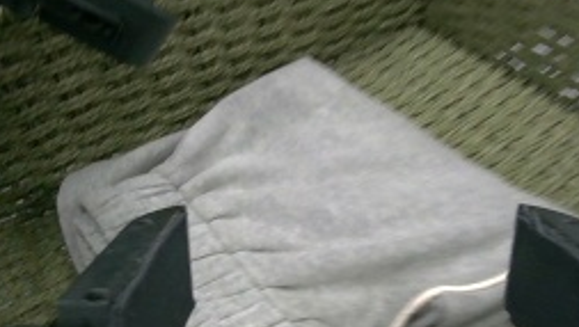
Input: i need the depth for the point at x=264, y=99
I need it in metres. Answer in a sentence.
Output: Relative to the camera, the point at x=264, y=99 sits at a depth of 0.311 m.
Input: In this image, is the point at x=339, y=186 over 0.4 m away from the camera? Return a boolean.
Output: false
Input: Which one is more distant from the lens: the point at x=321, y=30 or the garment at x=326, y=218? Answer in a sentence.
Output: In terms of distance to the camera, between the point at x=321, y=30 and the garment at x=326, y=218 the larger belongs to the point at x=321, y=30.
